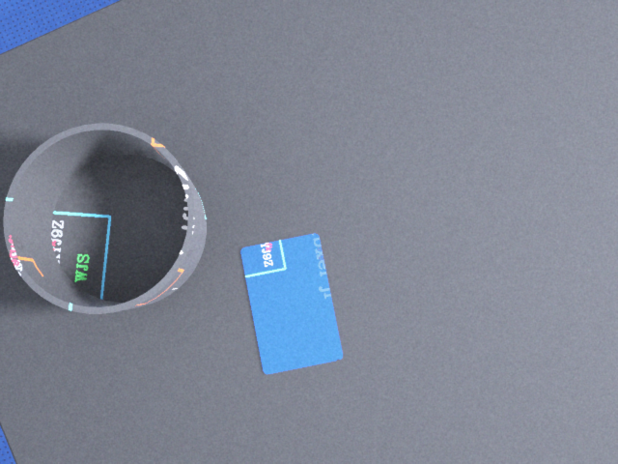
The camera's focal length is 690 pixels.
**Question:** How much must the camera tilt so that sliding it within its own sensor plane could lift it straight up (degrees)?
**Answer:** 84 deg

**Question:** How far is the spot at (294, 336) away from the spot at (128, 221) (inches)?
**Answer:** 5.3 inches

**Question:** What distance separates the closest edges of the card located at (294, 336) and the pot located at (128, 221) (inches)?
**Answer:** 1.0 inches

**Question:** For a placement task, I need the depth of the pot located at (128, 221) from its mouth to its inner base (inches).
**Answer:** 2.2 inches

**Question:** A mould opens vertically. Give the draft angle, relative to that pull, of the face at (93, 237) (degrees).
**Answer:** 90 deg

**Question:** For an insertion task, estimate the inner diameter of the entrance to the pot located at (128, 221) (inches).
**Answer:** 4.1 inches

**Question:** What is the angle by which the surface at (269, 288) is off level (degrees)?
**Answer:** 0 deg

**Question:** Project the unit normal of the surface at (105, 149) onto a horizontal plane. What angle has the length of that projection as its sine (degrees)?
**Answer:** 87 deg

